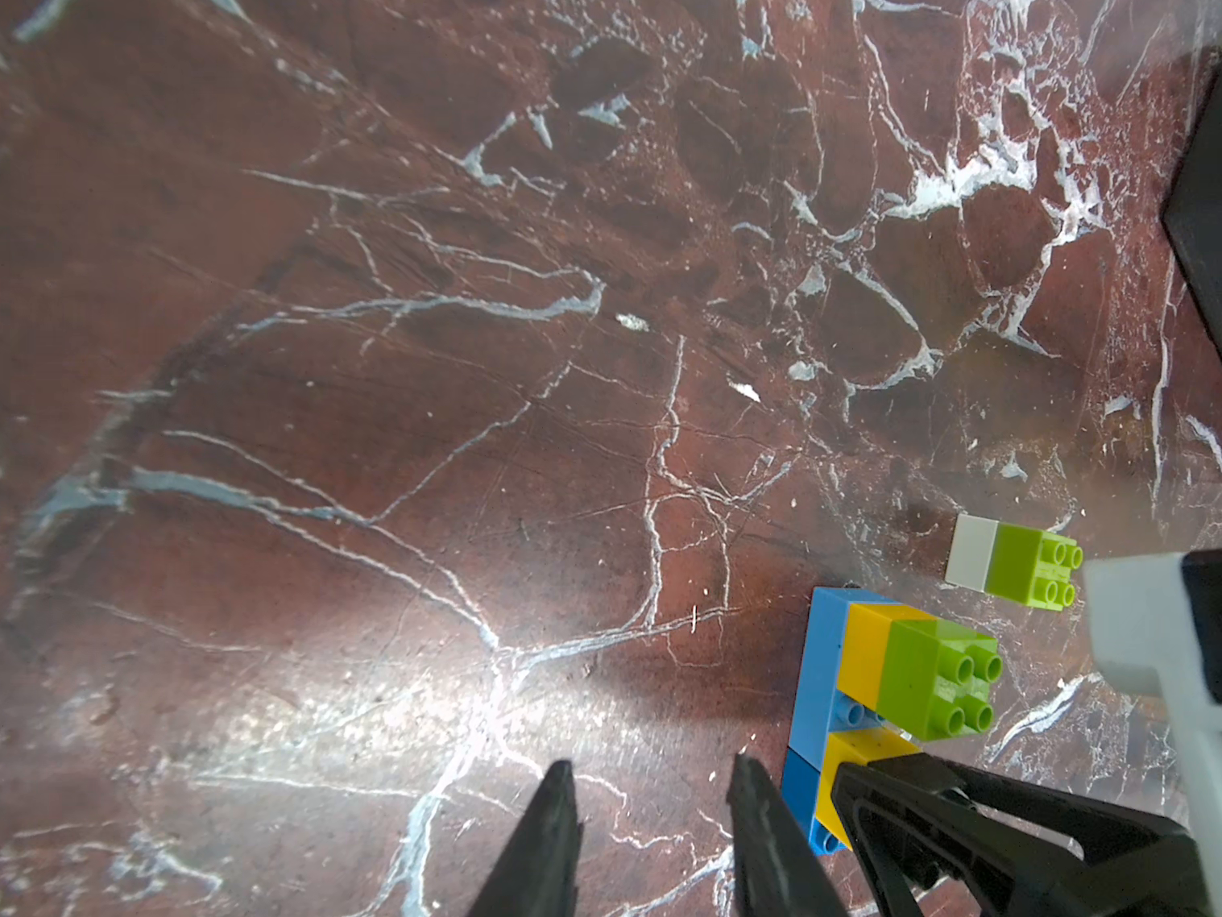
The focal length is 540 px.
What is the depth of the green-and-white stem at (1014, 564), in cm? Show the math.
Physical size ≈ 3.1 cm
Endpoints: (1007, 599), (1022, 526)
Size in pixels = √((1022 - 1007)² + (599 - 526)²) = 75 px
Depth = focal length · physical size / size in pixels = 540 · 3.1 / 75 = 22.3 cm
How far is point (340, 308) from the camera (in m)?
0.13
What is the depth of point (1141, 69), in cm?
30.2
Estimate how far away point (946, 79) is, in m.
0.23
